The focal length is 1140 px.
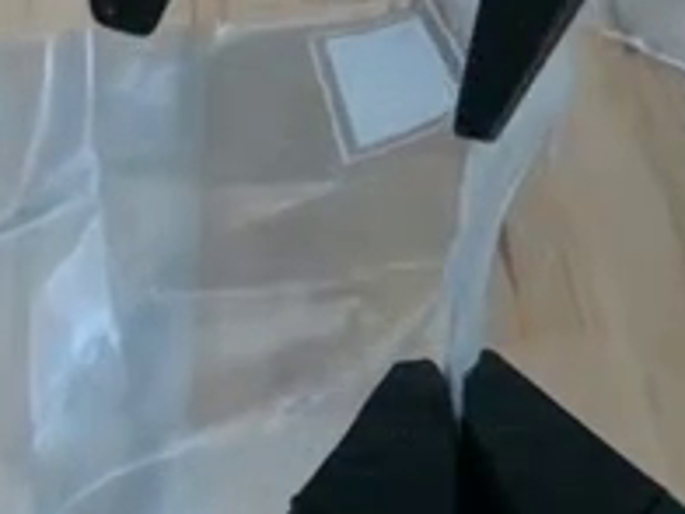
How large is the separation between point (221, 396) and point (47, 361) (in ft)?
0.127

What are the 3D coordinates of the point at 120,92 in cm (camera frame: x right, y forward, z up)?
(-5.4, 27.2, 4.0)

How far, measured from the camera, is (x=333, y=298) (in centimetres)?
23.0

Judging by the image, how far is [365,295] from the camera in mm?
229

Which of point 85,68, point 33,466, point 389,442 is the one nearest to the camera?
point 389,442

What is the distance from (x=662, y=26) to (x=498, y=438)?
196 mm

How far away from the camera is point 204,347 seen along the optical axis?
22.8 centimetres

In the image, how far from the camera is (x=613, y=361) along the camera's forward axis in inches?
8.42

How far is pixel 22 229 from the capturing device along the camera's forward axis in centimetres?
25.3

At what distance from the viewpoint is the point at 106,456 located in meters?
0.218

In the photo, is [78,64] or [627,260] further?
[78,64]

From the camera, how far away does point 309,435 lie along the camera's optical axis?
21.4 centimetres

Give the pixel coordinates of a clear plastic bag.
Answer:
[193,263]

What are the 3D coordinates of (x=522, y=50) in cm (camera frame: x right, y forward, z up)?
(1.8, 11.4, 2.1)

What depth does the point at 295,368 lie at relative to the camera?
8.76 inches

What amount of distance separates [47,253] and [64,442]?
47mm

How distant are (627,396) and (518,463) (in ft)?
0.443

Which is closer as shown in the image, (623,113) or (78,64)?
(623,113)
